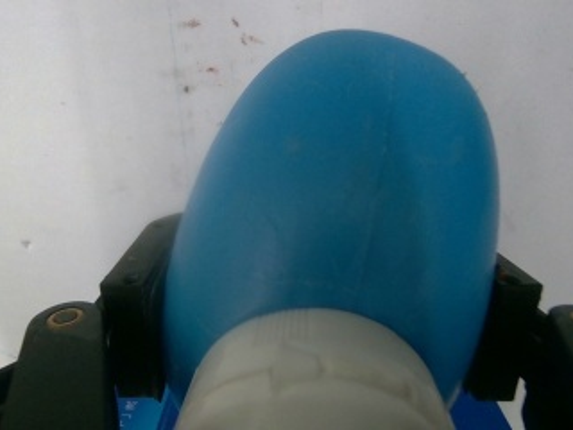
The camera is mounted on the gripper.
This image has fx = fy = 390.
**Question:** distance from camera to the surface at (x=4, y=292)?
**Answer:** ~251 mm

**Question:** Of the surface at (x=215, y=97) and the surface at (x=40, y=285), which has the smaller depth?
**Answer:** the surface at (x=215, y=97)

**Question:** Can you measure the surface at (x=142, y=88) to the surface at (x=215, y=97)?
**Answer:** ~40 mm

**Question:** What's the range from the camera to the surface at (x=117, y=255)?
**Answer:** ~237 mm

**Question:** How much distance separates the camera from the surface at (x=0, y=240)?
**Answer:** ~236 mm

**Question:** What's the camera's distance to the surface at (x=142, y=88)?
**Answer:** ~202 mm

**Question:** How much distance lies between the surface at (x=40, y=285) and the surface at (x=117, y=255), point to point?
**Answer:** ~62 mm

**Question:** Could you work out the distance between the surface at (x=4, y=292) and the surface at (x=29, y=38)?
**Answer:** ~166 mm

